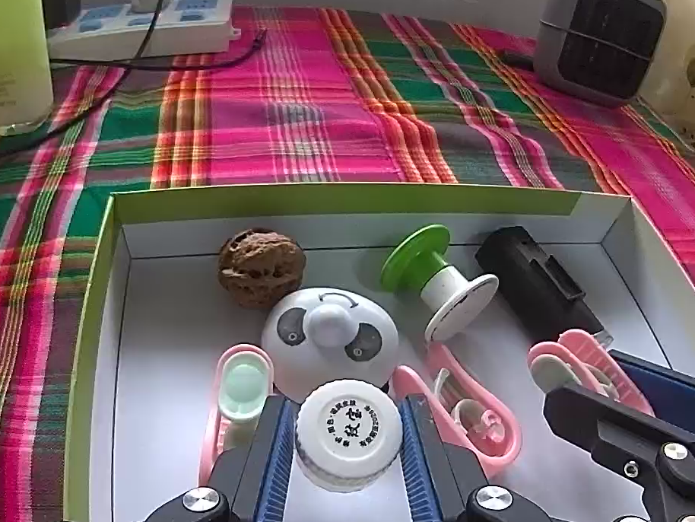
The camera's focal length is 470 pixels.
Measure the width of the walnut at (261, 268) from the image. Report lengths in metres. 0.029 metres
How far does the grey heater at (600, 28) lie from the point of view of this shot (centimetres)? 31.0 centimetres
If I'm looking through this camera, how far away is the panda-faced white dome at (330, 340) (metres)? 0.144 metres
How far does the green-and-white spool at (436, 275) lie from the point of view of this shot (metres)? 0.161 metres
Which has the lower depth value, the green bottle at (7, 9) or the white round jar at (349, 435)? The white round jar
